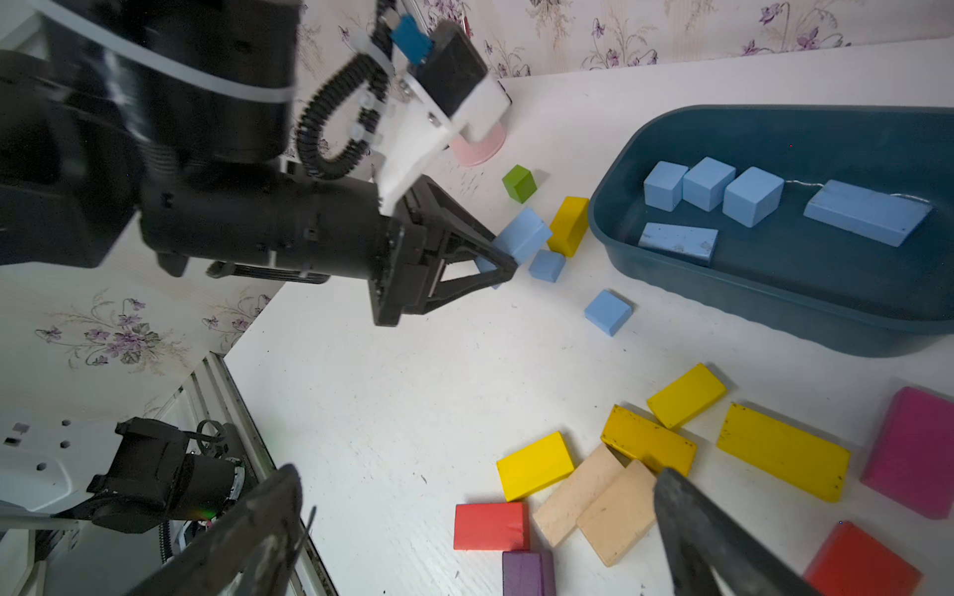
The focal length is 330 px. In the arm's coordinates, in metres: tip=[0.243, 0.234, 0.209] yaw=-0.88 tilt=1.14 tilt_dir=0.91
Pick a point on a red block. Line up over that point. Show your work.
Red block: at (492, 526)
Where the gripper would land: (596, 528)
Gap right in the picture ~ -0.082 m
Gap up in the picture ~ 0.003 m
Picture right, in the arm's axes = (cos(yaw), sin(yaw)) = (cos(-0.88), sin(-0.88)) = (0.637, -0.771)
Picture up, in the arm's axes = (-sin(yaw), cos(yaw)) = (0.771, 0.637)
Move = gap right * picture right + gap up * picture up = -0.082 * (0.637, -0.771) + 0.003 * (0.771, 0.637) = (-0.050, 0.065) m
Goal = tip + move = (0.243, 0.234) + (-0.050, 0.065) = (0.193, 0.299) m
Distance to move = sqrt((-0.050)**2 + 0.065**2) = 0.082 m
Lined up before moving (within 0.02 m)? 0.082 >= 0.02, so no
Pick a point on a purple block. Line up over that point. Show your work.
Purple block: at (528, 567)
Where the gripper would land: (596, 528)
Gap right in the picture ~ -0.049 m
Gap up in the picture ~ -0.020 m
Picture right, in the arm's axes = (cos(yaw), sin(yaw)) = (cos(-0.88), sin(-0.88)) = (0.637, -0.771)
Picture up, in the arm's axes = (-sin(yaw), cos(yaw)) = (0.771, 0.637)
Move = gap right * picture right + gap up * picture up = -0.049 * (0.637, -0.771) + (-0.020) * (0.771, 0.637) = (-0.047, 0.025) m
Goal = tip + move = (0.243, 0.234) + (-0.047, 0.025) = (0.196, 0.259) m
Distance to move = sqrt((-0.047)**2 + 0.025**2) = 0.053 m
Lined up before moving (within 0.02 m)? 0.053 >= 0.02, so no
